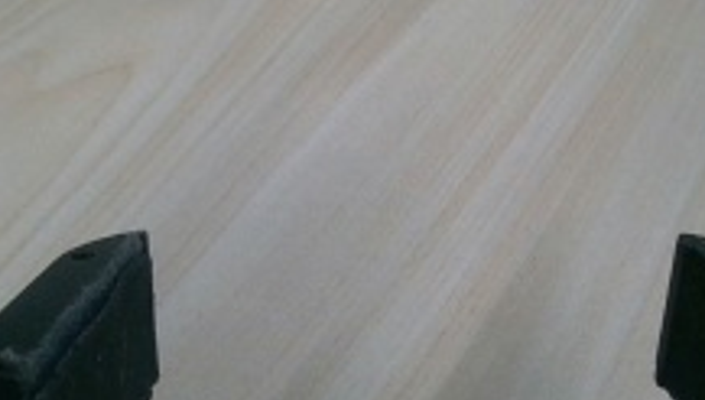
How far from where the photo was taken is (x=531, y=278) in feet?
0.492

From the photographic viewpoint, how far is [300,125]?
168mm

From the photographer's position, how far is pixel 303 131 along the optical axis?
0.548 feet

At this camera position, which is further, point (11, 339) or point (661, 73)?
point (661, 73)

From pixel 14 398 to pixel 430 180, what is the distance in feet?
0.370

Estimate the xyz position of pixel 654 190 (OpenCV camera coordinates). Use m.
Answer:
(0.070, -0.002, 0.163)

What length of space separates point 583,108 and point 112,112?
114mm

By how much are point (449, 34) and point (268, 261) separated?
3.13 inches

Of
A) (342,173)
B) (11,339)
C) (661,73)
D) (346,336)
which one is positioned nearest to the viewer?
(11,339)

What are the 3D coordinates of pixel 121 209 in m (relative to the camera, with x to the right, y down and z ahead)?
(-0.050, 0.002, 0.154)

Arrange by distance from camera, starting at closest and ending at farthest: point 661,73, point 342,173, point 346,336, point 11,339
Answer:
point 11,339 → point 346,336 → point 342,173 → point 661,73

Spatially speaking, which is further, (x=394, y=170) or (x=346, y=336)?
(x=394, y=170)

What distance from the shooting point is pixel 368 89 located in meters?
0.175

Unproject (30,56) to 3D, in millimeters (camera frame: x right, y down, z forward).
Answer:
(-79, -35, 175)

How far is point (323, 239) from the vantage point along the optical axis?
0.501ft

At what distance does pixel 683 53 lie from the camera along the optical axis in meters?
0.186

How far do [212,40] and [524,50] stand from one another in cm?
8.0

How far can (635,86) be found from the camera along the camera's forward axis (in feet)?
0.588

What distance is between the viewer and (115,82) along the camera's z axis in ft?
0.564

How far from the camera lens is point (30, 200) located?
0.505ft

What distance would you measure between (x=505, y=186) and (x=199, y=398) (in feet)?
0.266

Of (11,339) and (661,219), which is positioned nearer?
(11,339)
